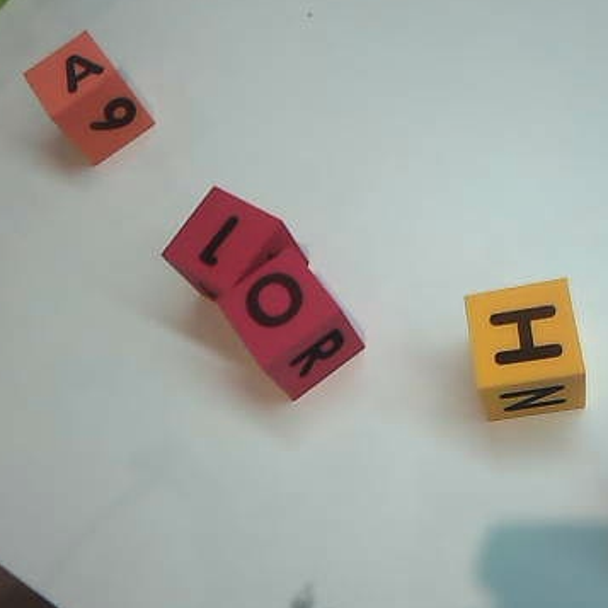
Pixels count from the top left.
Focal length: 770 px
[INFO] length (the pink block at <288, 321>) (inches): 2.7
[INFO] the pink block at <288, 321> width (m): 0.049
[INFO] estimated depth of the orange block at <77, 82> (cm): 49.4
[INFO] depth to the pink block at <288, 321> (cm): 39.1
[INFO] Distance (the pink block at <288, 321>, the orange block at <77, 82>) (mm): 236
